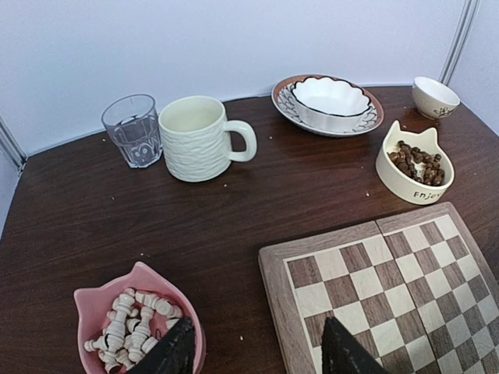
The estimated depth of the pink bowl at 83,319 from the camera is 20 centimetres.
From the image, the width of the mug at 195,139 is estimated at 12 centimetres.
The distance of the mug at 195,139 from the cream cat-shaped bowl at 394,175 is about 27 centimetres.
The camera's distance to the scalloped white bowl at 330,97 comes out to 47 centimetres.
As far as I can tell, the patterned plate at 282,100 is 45 centimetres from the camera.
